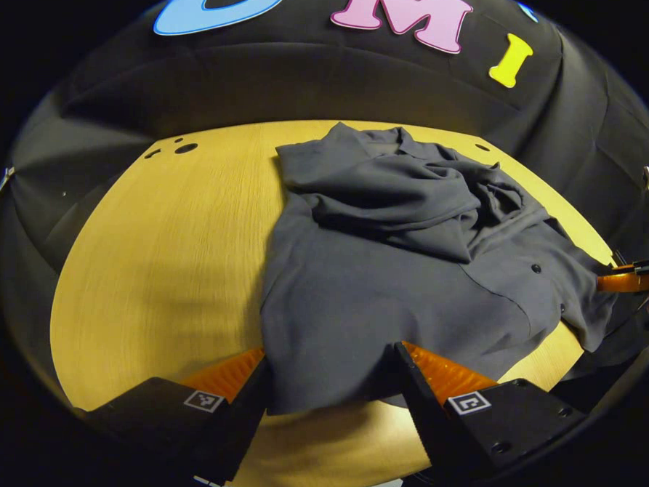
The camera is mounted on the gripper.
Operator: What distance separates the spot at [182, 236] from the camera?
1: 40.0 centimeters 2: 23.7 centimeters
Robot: 2: 23.7 centimeters
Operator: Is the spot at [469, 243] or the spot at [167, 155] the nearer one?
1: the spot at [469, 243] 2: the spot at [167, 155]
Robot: 1: the spot at [469, 243]
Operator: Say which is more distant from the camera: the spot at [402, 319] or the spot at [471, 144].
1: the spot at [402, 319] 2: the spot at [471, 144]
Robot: 2: the spot at [471, 144]
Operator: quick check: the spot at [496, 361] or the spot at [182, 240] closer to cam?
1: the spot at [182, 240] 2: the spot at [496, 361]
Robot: 2: the spot at [496, 361]
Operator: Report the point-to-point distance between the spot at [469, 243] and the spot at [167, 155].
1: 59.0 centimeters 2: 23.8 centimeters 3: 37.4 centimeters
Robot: 1: 59.0 centimeters
